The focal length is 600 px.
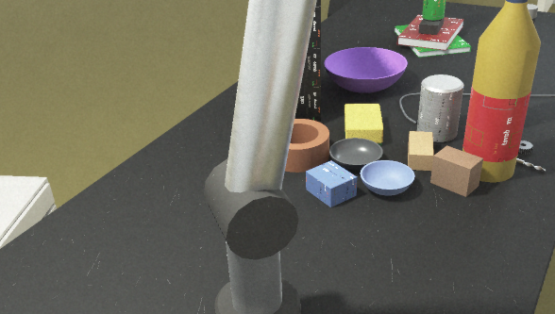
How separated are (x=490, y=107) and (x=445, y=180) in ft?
0.447

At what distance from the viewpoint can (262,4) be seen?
1.813ft

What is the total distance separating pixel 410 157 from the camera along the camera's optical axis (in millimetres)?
1054

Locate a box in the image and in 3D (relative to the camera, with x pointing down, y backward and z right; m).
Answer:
[456,171], at (0.023, -0.983, 0.289)

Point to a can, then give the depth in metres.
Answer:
(440, 107), 1.100 metres

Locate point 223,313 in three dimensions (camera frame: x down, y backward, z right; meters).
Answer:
(0.197, -0.741, -0.068)

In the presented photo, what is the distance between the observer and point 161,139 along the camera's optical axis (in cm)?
120.2

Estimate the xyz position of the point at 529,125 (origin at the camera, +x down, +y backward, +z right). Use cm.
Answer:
(-6.0, -118.3, 48.7)

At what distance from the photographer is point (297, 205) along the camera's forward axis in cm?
99.1

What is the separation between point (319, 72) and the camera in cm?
116.1

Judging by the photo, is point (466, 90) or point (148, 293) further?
point (466, 90)

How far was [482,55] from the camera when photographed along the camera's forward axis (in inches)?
36.94

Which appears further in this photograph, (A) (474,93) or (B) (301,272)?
(A) (474,93)

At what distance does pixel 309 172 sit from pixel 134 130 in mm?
2031

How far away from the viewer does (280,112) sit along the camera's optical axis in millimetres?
598

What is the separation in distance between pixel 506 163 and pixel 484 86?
145mm

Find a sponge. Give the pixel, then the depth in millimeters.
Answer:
(363, 122), 1146 millimeters

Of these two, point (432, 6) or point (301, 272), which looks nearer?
point (301, 272)

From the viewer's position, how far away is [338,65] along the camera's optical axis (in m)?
1.404

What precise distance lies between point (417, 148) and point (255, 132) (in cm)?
53.3
